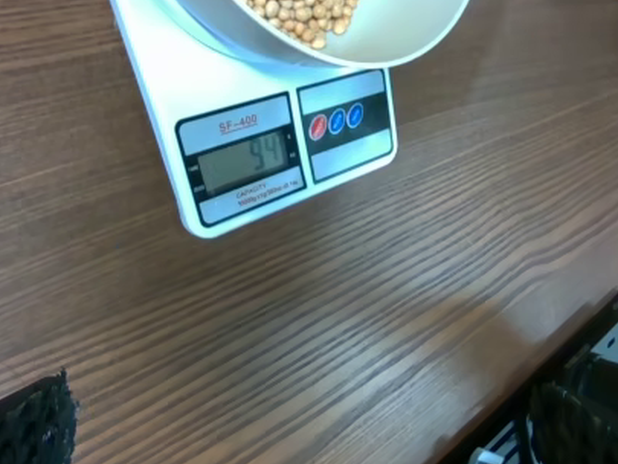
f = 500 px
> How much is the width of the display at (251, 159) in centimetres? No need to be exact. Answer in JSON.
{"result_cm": 2}
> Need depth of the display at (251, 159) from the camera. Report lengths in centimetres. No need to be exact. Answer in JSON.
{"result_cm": 26}
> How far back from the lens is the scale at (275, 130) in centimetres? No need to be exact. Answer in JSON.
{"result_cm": 27}
